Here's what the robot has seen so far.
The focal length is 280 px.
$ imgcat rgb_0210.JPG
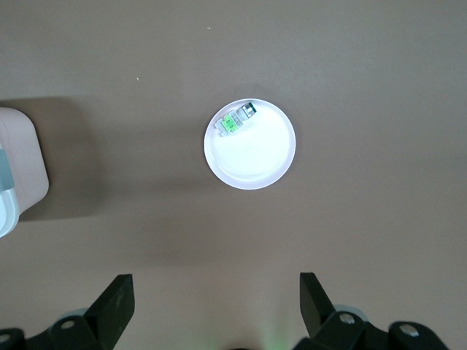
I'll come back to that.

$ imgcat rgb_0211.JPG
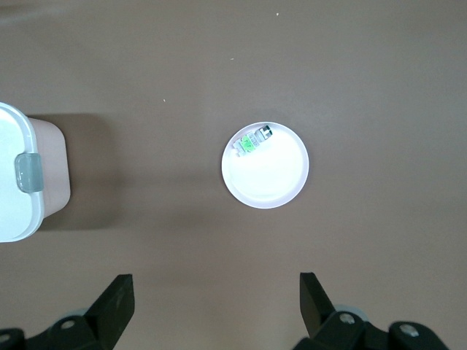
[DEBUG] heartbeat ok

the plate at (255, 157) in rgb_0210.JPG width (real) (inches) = 7.3
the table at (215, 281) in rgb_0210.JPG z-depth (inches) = 26.4
